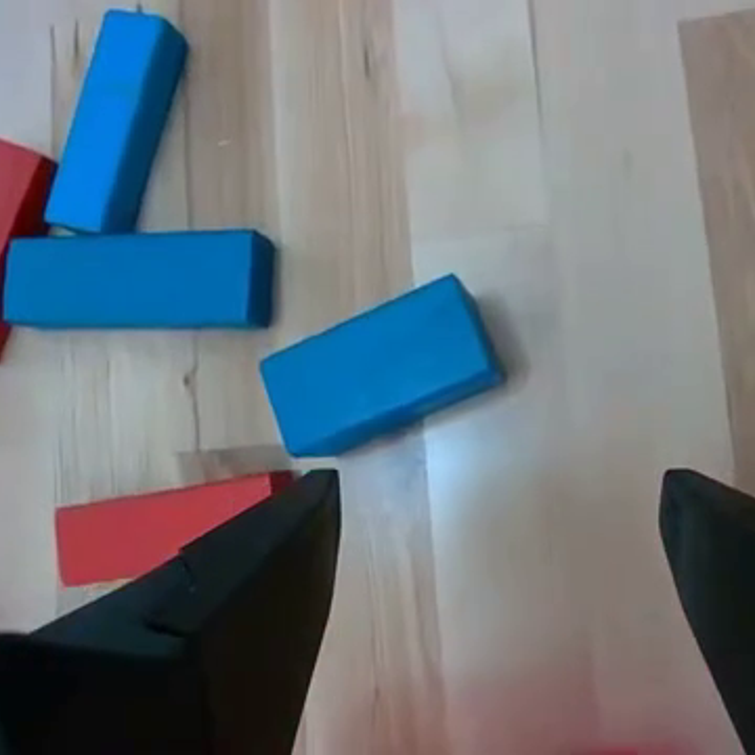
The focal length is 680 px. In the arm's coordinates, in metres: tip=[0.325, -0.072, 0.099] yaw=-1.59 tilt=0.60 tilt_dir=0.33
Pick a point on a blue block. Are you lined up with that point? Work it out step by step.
Blue block: pixel (378, 363)
Going straight down, the gripper lands at: (550, 515)
Error right in the image ~ -0.041 m
Error up in the image ~ 0.039 m
Image right, in the arm's axes = (cos(yaw), sin(yaw)) = (cos(-1.59), sin(-1.59)) = (-0.019, -1.000)
Image up, in the arm's axes = (-sin(yaw), cos(yaw)) = (1.000, -0.019)
Move = error right * image right + error up * image up = -0.041 * (-0.019, -1.000) + 0.039 * (1.000, -0.019) = (0.040, 0.040) m
New position = tip + move = (0.325, -0.072) + (0.040, 0.040) = (0.365, -0.032) m
Distance to move = sqrt(0.040**2 + 0.040**2) = 0.057 m
Lined up (within 0.02 m)? 0.057 >= 0.02, so no
